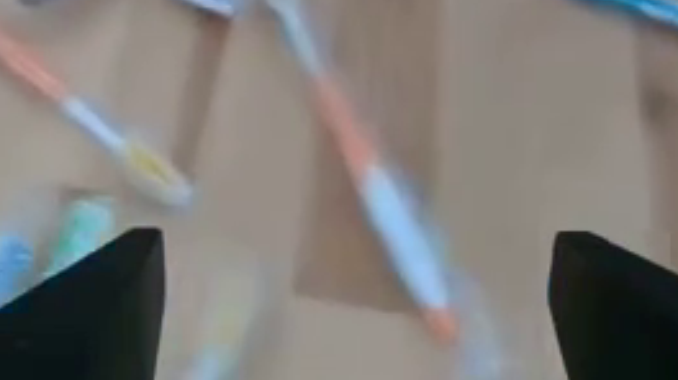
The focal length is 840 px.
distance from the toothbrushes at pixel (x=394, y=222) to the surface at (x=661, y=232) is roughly 10.5 cm
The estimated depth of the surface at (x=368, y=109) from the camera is 33.7 cm.
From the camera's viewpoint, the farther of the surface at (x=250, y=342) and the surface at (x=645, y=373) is the surface at (x=250, y=342).
